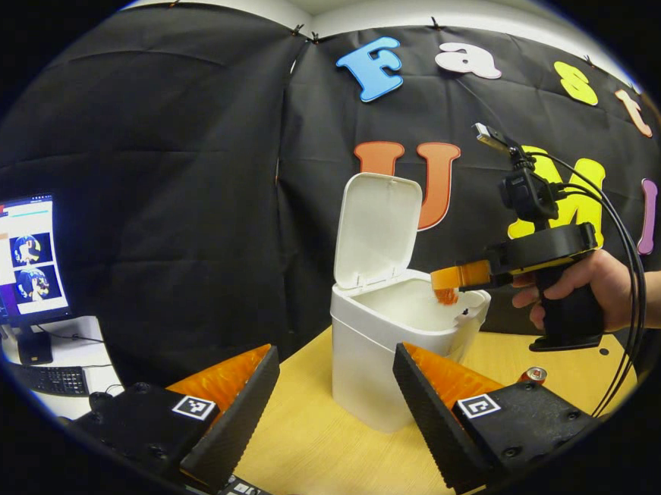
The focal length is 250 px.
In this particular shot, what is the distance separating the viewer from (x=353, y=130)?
706 millimetres

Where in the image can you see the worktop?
[313,440]

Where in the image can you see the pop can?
(532, 375)

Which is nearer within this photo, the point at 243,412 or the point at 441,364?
the point at 243,412

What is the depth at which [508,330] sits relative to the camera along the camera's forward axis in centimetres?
55.8

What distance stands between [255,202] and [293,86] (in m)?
0.515

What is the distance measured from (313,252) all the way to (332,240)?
0.092 m

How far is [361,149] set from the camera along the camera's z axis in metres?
0.695

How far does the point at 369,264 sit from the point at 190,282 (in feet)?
1.823

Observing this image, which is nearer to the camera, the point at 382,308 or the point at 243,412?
the point at 243,412

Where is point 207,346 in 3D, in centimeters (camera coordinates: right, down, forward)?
(-41.6, 37.2, 67.6)

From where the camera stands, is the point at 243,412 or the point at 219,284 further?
the point at 219,284

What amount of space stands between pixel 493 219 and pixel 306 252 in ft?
1.928

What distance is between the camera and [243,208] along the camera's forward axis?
2.299ft

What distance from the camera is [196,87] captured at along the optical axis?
50.6 cm

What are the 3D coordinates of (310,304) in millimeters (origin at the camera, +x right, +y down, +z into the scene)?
(-72, 230, 839)

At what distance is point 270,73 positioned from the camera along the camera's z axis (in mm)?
640

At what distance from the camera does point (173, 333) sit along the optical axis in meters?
0.612

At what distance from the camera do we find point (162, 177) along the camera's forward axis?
0.545 meters
